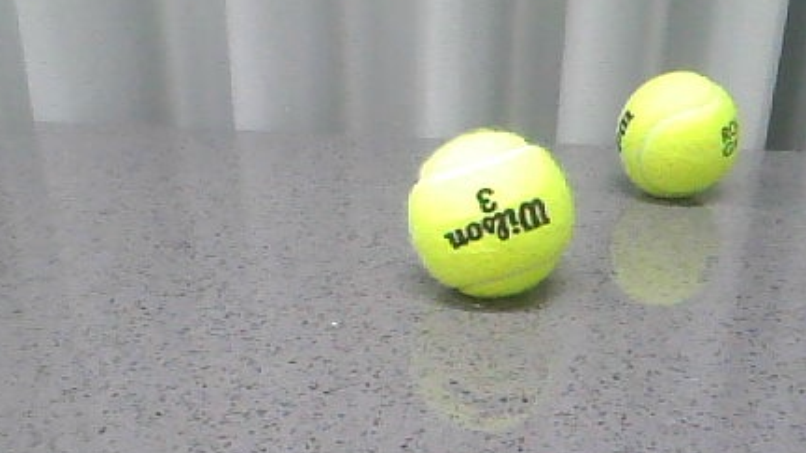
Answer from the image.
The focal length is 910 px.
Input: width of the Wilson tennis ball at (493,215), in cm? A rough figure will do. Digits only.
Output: 7
